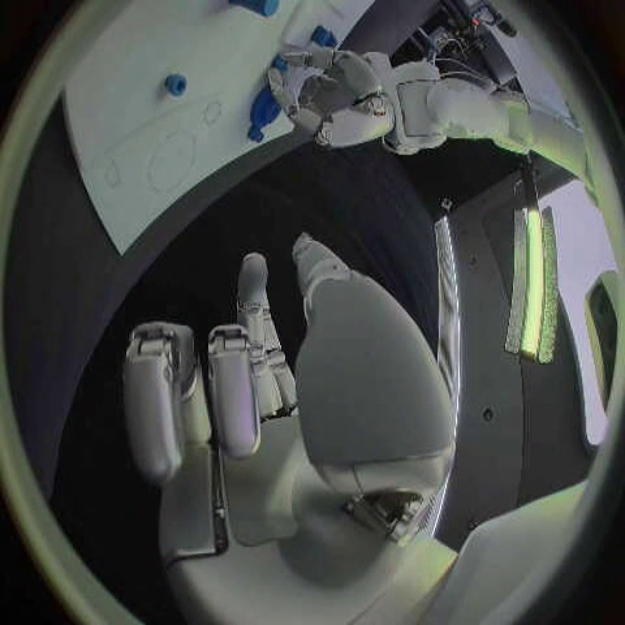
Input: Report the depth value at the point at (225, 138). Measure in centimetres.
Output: 18.0 cm.
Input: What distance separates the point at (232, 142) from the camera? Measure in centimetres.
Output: 19.9 cm.
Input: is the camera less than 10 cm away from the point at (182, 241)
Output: Nope.
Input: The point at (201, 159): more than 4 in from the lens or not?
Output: Yep.
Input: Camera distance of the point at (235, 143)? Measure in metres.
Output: 0.206 m.
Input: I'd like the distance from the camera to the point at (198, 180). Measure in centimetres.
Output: 19.3 cm.
